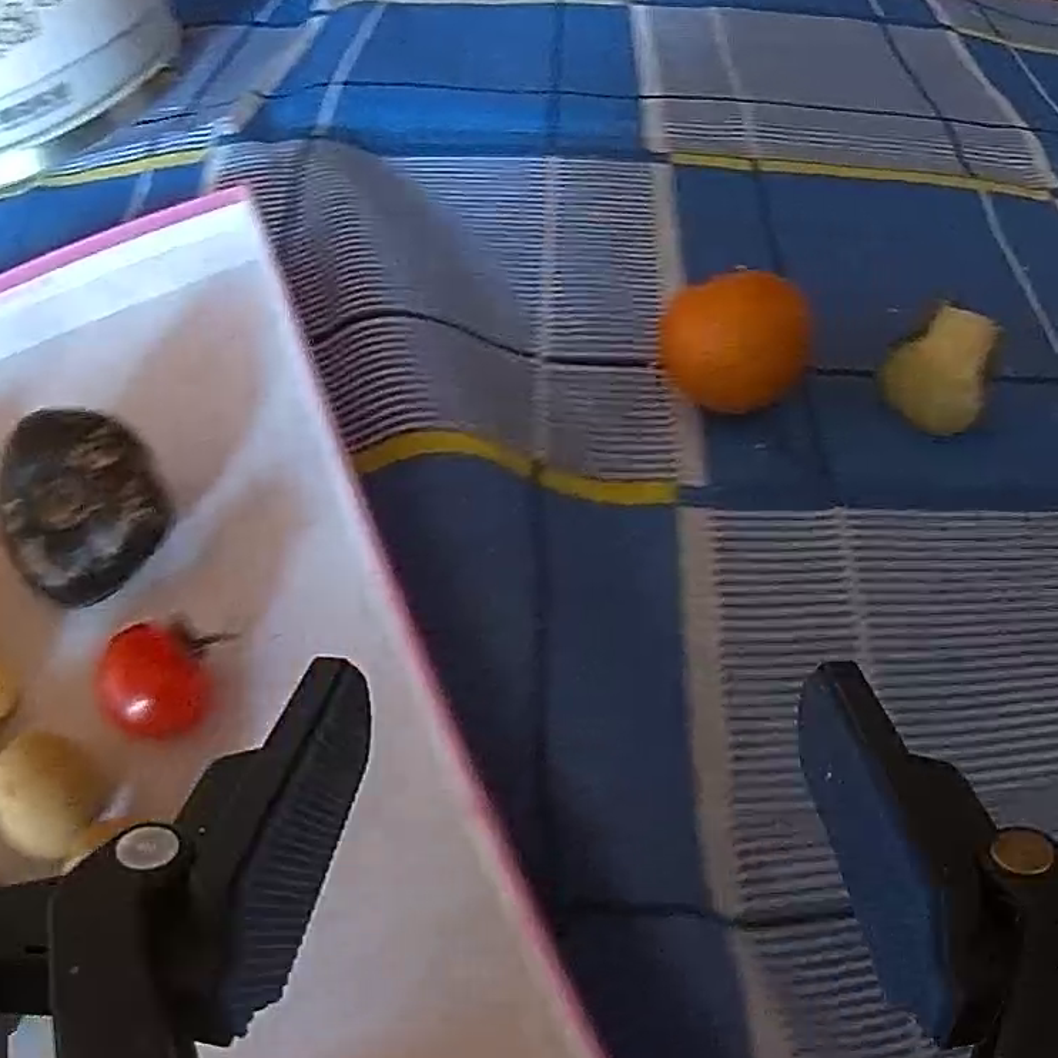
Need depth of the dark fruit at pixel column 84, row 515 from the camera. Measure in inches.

7.3 inches or so.

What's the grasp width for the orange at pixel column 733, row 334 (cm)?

Somewhere near 4.1 centimeters.

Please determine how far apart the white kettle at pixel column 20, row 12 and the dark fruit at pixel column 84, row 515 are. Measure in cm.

Straight line: 25.2 centimeters.

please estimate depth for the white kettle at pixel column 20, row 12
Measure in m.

0.282 meters.

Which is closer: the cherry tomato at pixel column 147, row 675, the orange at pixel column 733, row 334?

It's the cherry tomato.

